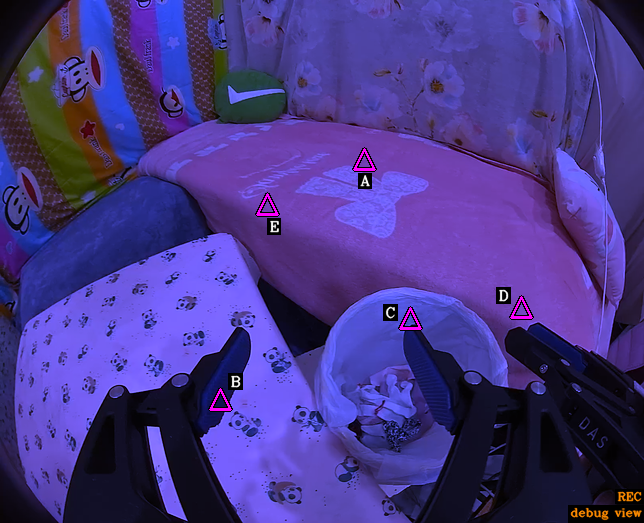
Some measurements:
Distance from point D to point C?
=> 179 millimeters
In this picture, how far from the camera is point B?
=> 78 millimeters
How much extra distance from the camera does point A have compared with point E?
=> 156 millimeters
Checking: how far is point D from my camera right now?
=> 280 millimeters
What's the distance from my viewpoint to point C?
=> 362 millimeters
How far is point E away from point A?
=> 307 millimeters
